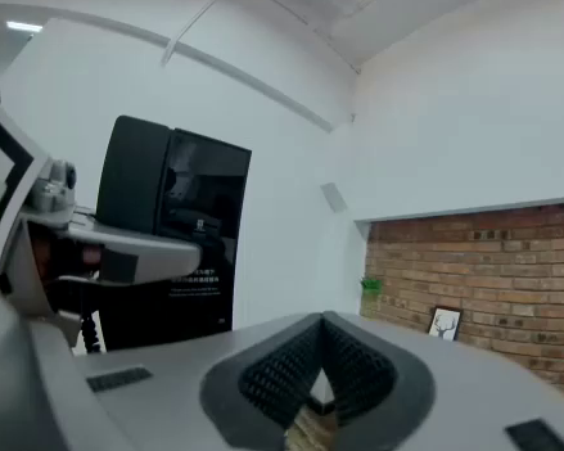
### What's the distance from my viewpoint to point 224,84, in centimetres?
105 cm.

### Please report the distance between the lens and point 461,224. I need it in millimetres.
736 mm.

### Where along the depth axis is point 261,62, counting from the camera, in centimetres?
113 cm.

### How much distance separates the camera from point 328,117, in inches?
53 in.

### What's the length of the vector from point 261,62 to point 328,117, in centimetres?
64 cm.

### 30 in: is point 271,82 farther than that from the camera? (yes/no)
Yes.

